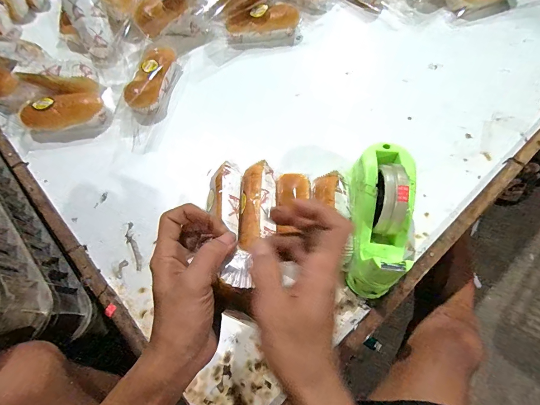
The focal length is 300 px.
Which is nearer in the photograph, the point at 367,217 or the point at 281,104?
the point at 367,217

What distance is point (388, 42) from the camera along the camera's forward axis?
614mm

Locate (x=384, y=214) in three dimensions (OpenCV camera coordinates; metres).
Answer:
(0.142, 0.016, 0.375)

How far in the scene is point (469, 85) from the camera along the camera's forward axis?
0.580 metres

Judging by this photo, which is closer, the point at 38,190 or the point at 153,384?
the point at 153,384

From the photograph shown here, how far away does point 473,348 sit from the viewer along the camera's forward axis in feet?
1.491

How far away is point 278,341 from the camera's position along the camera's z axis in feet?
0.659

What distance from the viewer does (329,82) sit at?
583 millimetres

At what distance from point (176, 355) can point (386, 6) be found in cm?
75.3

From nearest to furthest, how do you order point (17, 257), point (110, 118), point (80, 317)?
point (17, 257) < point (80, 317) < point (110, 118)

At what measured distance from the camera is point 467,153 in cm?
52.6

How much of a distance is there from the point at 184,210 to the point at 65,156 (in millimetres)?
409

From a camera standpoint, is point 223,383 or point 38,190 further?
point 38,190

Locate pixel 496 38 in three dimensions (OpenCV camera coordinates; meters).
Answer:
(0.456, -0.330, 0.625)

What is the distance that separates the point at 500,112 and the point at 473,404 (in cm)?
61.5

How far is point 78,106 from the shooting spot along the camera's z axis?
52.5 cm

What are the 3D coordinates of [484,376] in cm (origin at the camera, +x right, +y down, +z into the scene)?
(47.9, 39.1, 67.2)

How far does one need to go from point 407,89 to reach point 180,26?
0.461m

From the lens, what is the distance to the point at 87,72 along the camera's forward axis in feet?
1.711

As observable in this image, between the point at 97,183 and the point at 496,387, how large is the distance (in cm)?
92.7

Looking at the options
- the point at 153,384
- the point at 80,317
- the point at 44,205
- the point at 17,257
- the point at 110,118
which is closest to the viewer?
the point at 153,384

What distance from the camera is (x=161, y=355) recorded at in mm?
211

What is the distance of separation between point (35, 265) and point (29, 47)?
1.329 ft
